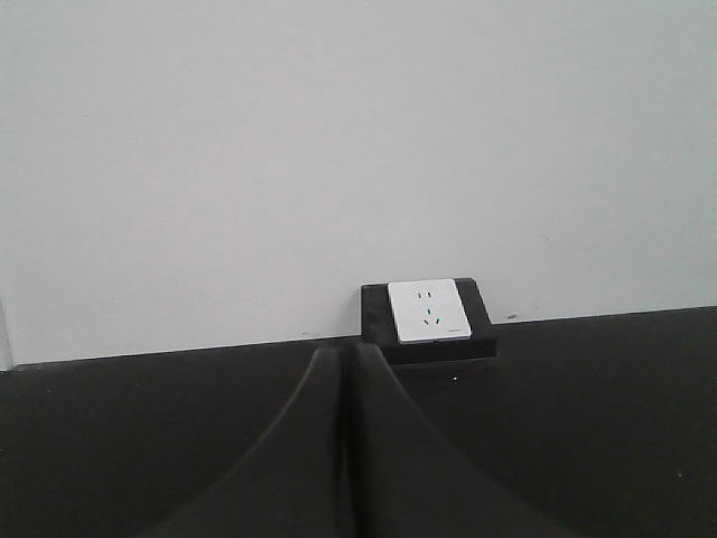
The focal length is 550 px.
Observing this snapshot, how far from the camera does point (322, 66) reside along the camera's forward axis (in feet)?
2.043

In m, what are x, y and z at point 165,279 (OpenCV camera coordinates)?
(-0.221, 0.040, 0.671)

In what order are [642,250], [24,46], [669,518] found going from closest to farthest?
[669,518] → [24,46] → [642,250]

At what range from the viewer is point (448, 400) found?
1.823 ft

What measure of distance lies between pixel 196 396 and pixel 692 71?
27.16 inches

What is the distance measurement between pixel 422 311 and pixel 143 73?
16.35 inches

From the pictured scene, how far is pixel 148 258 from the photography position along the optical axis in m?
0.662

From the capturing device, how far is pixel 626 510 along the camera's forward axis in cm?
40.1

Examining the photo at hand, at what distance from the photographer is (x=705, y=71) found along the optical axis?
67.4 centimetres

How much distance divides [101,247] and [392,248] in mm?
349

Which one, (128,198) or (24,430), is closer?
(24,430)

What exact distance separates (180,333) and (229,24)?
0.370 metres

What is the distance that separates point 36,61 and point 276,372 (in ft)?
1.393

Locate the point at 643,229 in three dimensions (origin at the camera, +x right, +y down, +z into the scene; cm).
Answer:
(38.7, -2.3, 72.7)

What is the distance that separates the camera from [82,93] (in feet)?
1.985

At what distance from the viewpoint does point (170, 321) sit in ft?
2.253

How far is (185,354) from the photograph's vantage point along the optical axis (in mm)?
686

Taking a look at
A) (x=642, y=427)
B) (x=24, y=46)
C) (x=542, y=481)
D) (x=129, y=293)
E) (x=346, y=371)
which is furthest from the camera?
(x=129, y=293)

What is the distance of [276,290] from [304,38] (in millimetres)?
300

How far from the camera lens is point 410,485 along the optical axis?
0.068m

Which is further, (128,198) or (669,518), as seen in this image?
(128,198)

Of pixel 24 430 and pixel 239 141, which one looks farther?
pixel 239 141

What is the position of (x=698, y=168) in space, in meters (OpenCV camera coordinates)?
(0.449, -0.100, 0.712)
